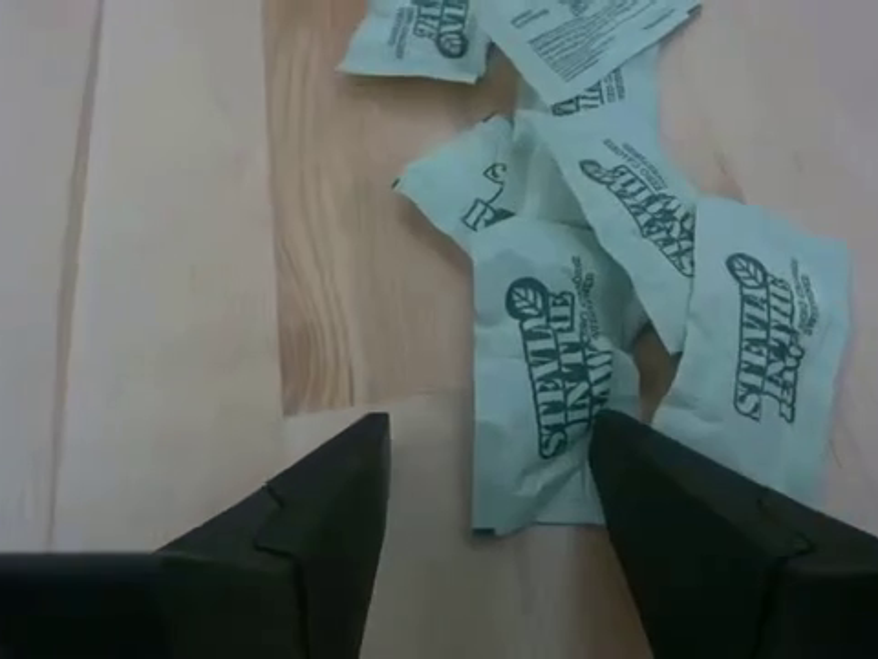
With the gripper held still, toward which side of the image should the small crinkly green-and-white packet near 743,410 be moved to come in line with it?
left

With respect to the picture, does the small crinkly green-and-white packet near 743,410 head down or up to reach the pale green-and-white packet near 633,191?
up

Keeping the gripper fixed, which way in the image must the pale green-and-white packet near 633,191 be moved to line up with it: left or right?
left

